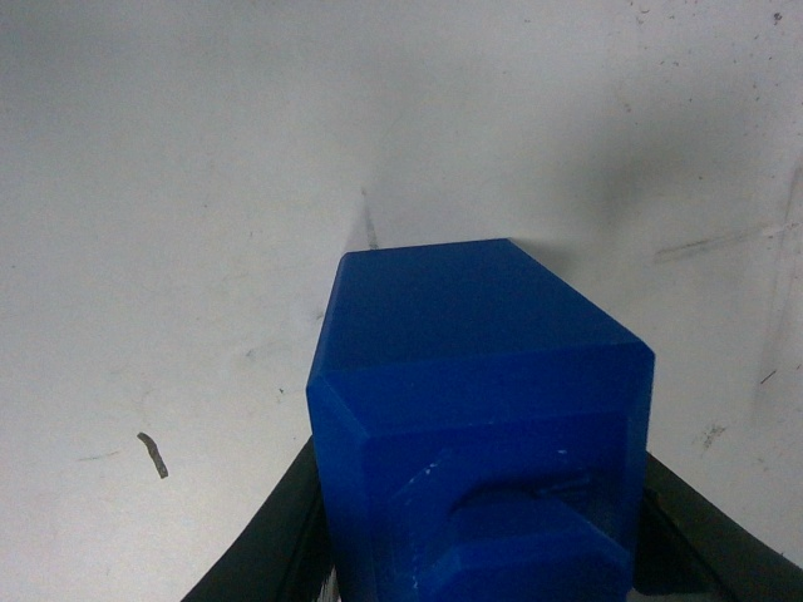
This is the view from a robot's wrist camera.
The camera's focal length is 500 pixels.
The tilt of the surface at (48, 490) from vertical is 90 deg.
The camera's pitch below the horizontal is 72 deg.
